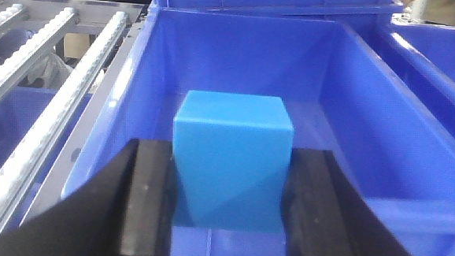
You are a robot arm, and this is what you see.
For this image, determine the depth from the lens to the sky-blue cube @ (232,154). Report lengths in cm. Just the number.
11.1

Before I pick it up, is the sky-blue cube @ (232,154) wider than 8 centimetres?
no

